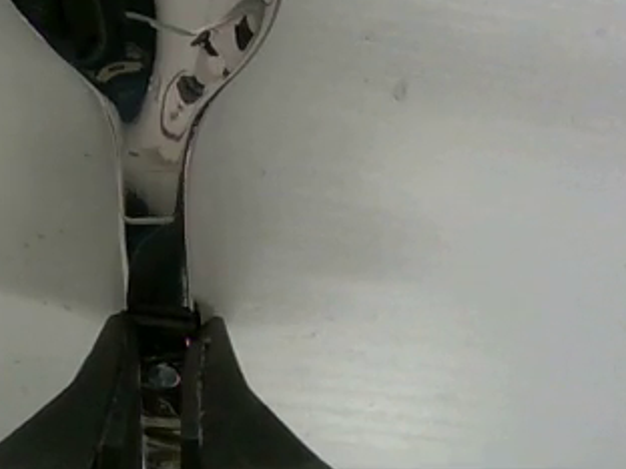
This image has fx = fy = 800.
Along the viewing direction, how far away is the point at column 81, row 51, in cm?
11
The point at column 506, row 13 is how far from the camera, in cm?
12
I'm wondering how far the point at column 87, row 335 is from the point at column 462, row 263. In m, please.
0.07
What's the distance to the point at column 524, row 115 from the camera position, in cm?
13
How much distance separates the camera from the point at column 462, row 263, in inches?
6
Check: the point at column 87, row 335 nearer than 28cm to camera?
Yes.
